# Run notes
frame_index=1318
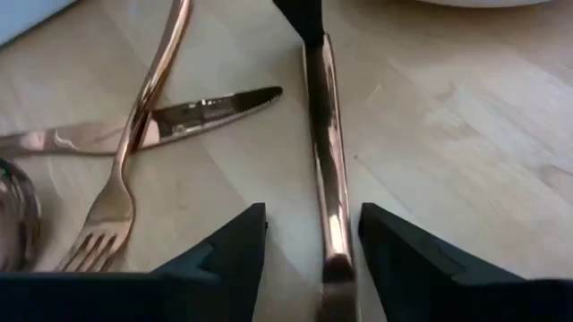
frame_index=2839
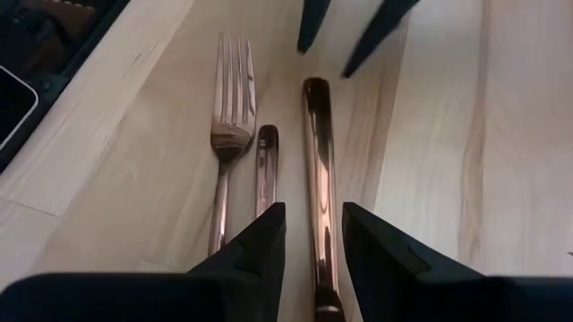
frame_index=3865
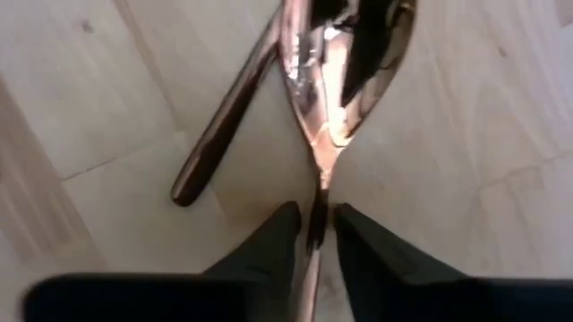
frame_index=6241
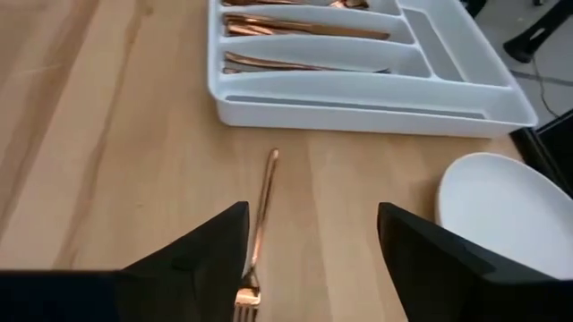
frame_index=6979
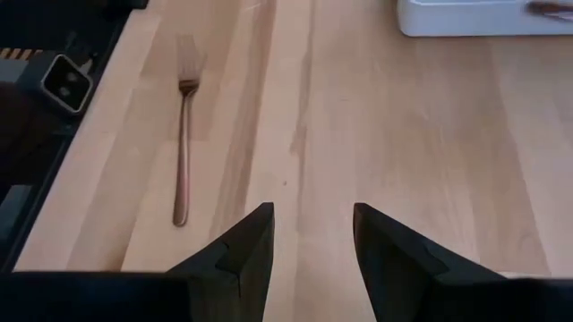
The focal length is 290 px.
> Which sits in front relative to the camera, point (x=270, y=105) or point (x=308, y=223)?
It's point (x=308, y=223).
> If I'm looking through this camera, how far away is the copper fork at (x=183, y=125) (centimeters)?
That's 28.5 centimetres.
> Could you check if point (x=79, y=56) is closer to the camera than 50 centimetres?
yes
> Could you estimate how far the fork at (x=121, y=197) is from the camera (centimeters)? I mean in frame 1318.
Close to 11.9 centimetres.
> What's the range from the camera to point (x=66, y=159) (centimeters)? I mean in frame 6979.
Close to 27.6 centimetres.
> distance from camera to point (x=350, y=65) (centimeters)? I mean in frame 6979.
Close to 30.4 centimetres.
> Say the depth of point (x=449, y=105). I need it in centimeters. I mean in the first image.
Close to 12.4 centimetres.
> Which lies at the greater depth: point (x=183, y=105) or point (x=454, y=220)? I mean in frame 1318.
Farther: point (x=183, y=105)
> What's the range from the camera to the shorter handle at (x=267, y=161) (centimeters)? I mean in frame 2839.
Estimated at 14.4 centimetres.
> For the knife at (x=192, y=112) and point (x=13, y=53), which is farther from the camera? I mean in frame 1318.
I'd go with point (x=13, y=53).
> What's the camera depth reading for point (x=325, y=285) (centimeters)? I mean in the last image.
Point (x=325, y=285) sits about 21.6 centimetres away.
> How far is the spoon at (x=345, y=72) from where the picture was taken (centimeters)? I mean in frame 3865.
Estimated at 8.4 centimetres.
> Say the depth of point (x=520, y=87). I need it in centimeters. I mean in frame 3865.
Point (x=520, y=87) sits about 9.1 centimetres away.
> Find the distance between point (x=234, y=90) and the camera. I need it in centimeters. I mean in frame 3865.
Estimated at 8.1 centimetres.
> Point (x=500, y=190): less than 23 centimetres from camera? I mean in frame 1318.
yes
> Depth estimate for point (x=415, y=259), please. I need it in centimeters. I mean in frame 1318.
It's about 6.9 centimetres away.
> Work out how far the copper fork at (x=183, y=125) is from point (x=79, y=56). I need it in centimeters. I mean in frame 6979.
Approximately 13.1 centimetres.
